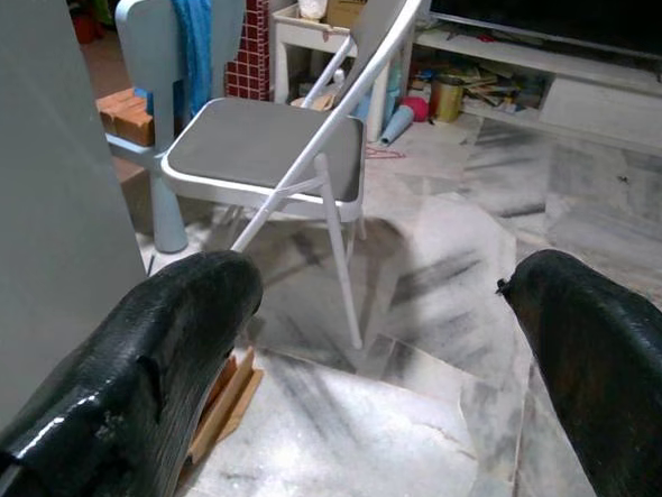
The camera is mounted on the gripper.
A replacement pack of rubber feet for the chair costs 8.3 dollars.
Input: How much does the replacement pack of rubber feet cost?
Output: The replacement pack of rubber feet costs 8.3 dollars.
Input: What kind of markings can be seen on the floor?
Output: The floor has dark, streaky marks across a pale surface.
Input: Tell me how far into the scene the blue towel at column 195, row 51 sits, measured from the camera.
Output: The depth is 92.4 cm.
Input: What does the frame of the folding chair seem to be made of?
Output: The folding chair's frame seems to be made of metal.
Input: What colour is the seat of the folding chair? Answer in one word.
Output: Grey
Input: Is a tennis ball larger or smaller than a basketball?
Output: A tennis ball is smaller than a basketball.
